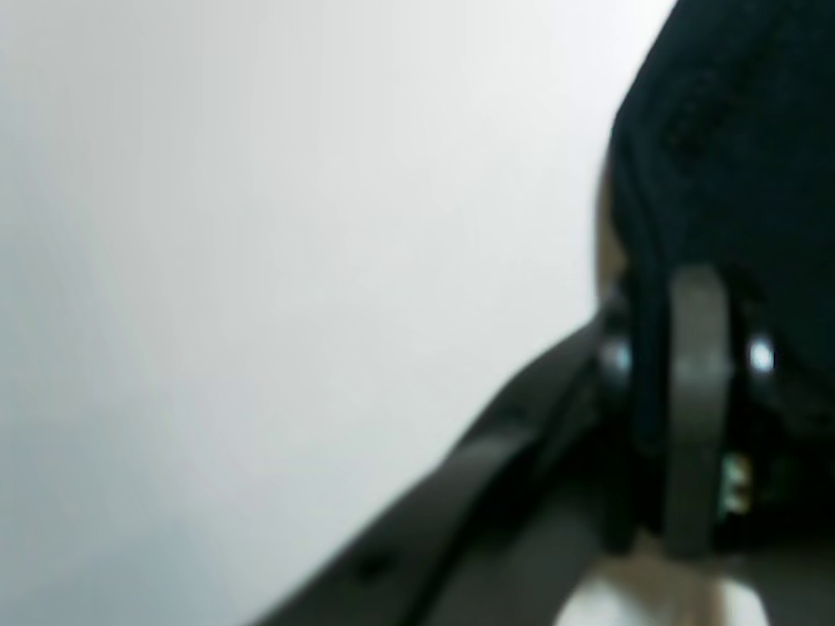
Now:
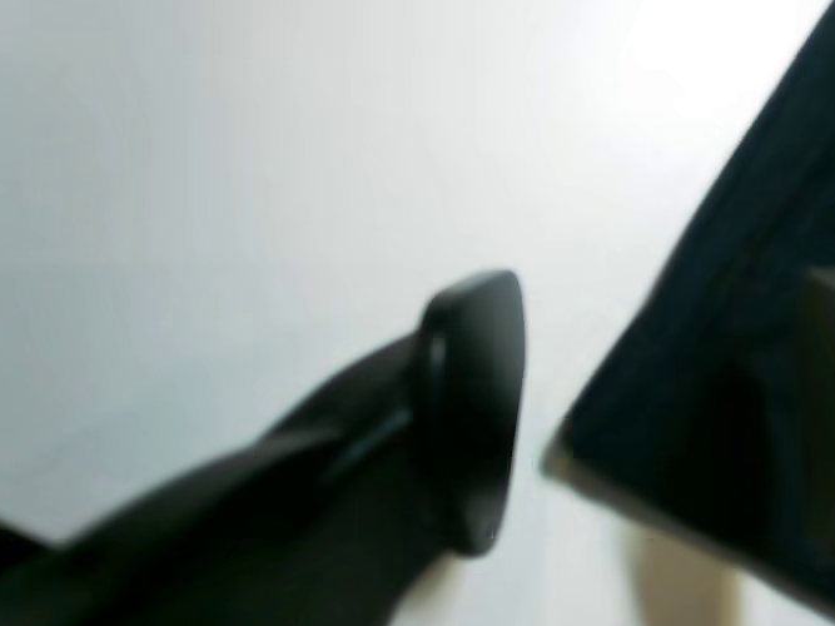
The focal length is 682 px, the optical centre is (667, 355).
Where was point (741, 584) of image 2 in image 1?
[724, 596]
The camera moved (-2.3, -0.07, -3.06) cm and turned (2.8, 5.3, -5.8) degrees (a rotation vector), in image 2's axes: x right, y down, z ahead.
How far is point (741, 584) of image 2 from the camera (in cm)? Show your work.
Match in image 1: (724, 596)
Lens distortion: small
With the camera's turn undone = (724, 596) rotated by (-2.8, -5.3, 5.8) degrees = (635, 635)
Parallax in x = 635 − 741 = -106 px
Pixels from centre = 635 − 667 = -32 px
Depth = (focal length × move right − pixels from centre × move ahead) ÷ parallax = (682 × (-2.3) − (-32) × (-3.06)) ÷ (-106) = (-1568.6 − 97.92) ÷ (-106) = -1666.52 ÷ (-106) = 15.7 cm
